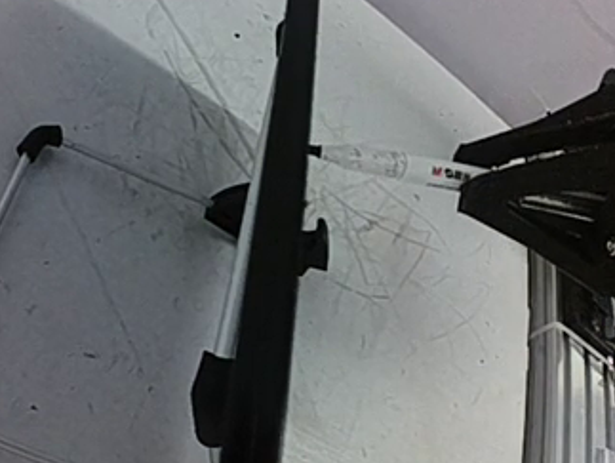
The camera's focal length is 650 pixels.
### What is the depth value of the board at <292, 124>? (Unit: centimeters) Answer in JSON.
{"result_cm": 9.2}

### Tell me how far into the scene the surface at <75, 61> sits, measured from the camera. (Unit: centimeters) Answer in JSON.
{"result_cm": 34.3}

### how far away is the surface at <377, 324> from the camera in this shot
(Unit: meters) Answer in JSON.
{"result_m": 0.387}

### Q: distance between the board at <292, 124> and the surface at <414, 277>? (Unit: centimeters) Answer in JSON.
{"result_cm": 35.0}

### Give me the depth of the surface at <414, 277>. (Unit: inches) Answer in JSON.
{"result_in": 17.0}

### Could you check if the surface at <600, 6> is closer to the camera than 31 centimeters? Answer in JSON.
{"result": false}

